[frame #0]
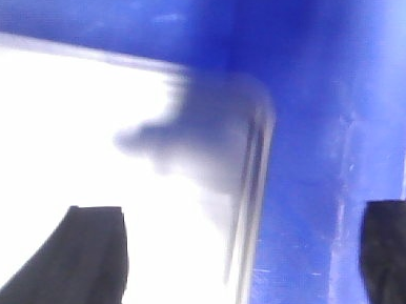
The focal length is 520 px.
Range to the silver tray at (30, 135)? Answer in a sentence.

The camera depth at the silver tray at (30, 135) is 22.6 centimeters.

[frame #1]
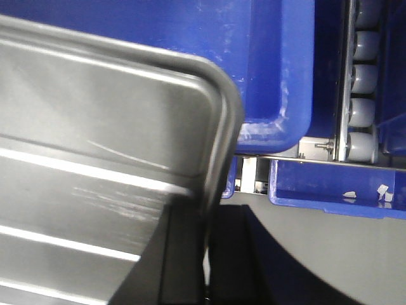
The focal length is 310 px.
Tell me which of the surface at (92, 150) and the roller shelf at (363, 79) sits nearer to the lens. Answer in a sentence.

Of the surface at (92, 150) and the roller shelf at (363, 79), nearest the camera position is the surface at (92, 150).

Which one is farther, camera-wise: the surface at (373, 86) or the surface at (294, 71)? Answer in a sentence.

Between the surface at (373, 86) and the surface at (294, 71), the object deeper in the scene is the surface at (373, 86).

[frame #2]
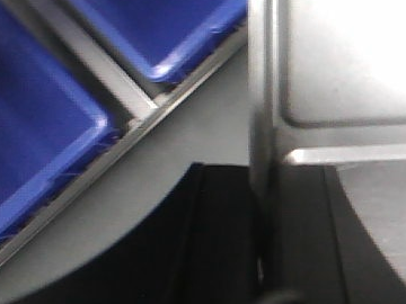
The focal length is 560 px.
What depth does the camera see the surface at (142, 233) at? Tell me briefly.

The surface at (142, 233) is at a depth of 9.2 centimeters.

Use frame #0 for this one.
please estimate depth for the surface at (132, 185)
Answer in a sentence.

The distance between the camera and the surface at (132, 185) comes out to 22.7 centimeters.

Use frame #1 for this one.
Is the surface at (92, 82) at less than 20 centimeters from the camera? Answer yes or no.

Yes.

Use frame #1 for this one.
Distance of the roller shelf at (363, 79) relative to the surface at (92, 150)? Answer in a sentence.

Taking depth into account, the surface at (92, 150) and the roller shelf at (363, 79) are 28.3 centimeters apart.

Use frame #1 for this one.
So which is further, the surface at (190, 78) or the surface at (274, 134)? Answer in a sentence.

Comparing the surface at (190, 78) with the surface at (274, 134), the object at greater depth is the surface at (274, 134).

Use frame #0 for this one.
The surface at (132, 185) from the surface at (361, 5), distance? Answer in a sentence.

The distance from the surface at (132, 185) to the surface at (361, 5) is 14.3 centimeters.

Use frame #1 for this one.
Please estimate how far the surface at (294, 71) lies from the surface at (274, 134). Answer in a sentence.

From the surface at (294, 71) to the surface at (274, 134) it is 3.6 centimeters.

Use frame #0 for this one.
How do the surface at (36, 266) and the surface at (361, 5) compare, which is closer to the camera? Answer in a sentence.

For the surface at (36, 266) versus the surface at (361, 5), closer to the camera is the surface at (36, 266).

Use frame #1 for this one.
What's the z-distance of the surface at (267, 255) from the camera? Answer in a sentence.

Along the camera's viewing axis, the surface at (267, 255) is 8.0 centimeters out.

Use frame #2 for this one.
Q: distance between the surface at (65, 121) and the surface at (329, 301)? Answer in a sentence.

The estimated distance from the surface at (329, 301) to the surface at (65, 121) is 82.8 centimeters.

